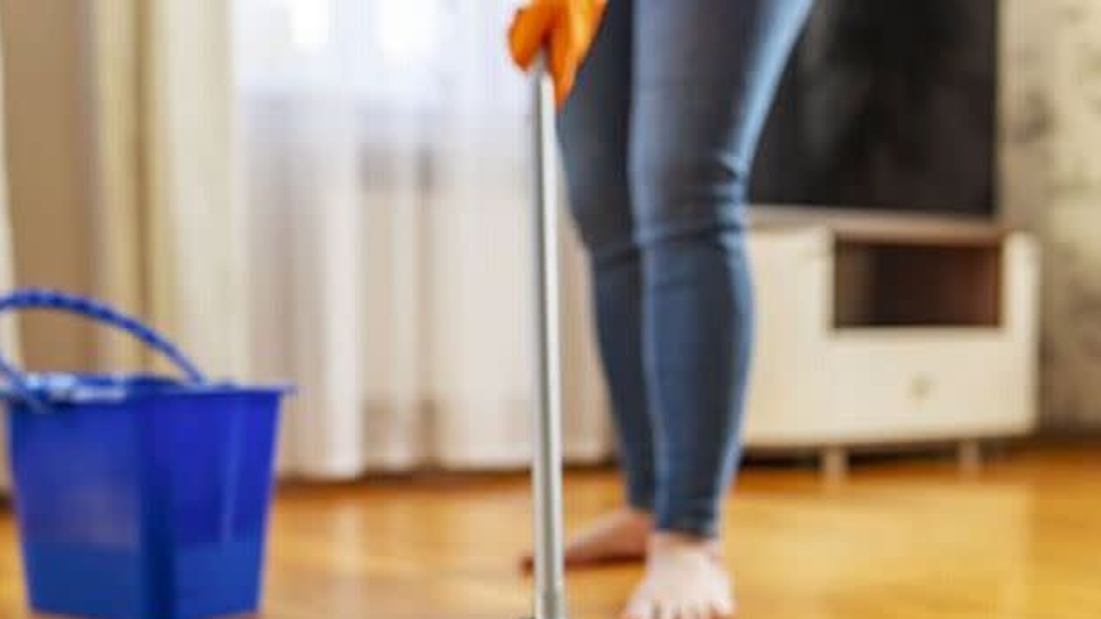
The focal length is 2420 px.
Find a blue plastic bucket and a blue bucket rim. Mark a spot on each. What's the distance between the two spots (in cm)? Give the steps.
Blue plastic bucket: pixel (134, 478), depth ≈ 275.1 cm
Blue bucket rim: pixel (111, 389), depth ≈ 301.8 cm
Gap across the image ≈ 12.5 cm
Depth gap = 301.8 − 275.1 = 26.7 cm
Total distance = √(gap across the image² + depth gap²) = √(12.5² + 26.7²) = 29.5 cm
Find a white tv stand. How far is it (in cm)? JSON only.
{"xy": [887, 332], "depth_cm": 478.0}
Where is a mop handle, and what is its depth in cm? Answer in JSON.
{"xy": [548, 363], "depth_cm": 220.0}
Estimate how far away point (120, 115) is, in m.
4.004
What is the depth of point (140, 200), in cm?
404.9
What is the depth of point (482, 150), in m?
4.471
